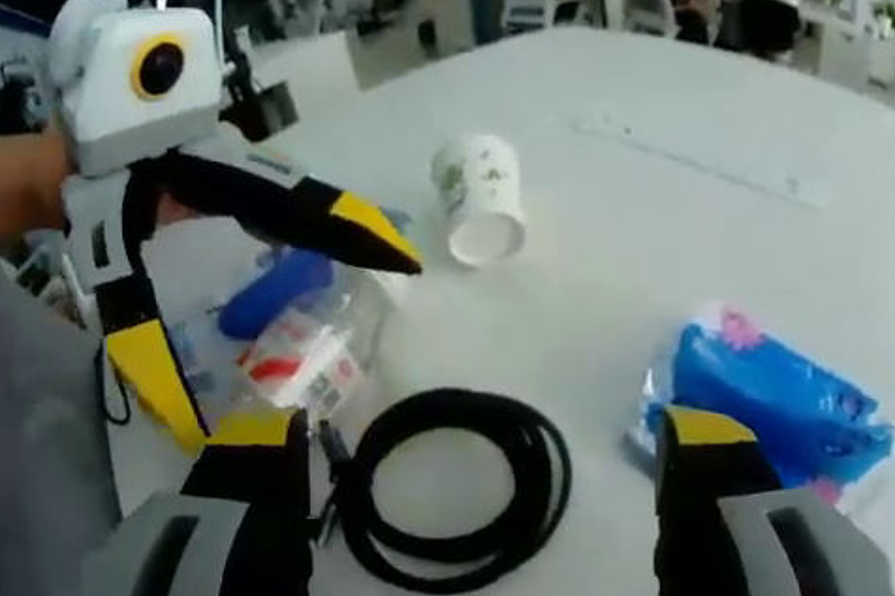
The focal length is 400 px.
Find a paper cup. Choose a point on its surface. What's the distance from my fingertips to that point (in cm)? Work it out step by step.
Where the fingertips would meet: pixel (509, 403), depth ≈ 12.8 cm
Paper cup: pixel (474, 168), depth ≈ 27.9 cm
Ahead = object depth - fingertip depth = 27.9 - 12.8 = 15.1 cm
Right of the fingertips ≈ -1.3 cm
Down from the fingertips ≈ -10.7 cm
Distance = √(ahead² + right² + down²) = √(15.1² + (-1.3)² + (-10.7)²) = 18.6 cm
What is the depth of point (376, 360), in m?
0.23
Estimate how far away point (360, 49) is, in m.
4.86
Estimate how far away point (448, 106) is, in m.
0.57
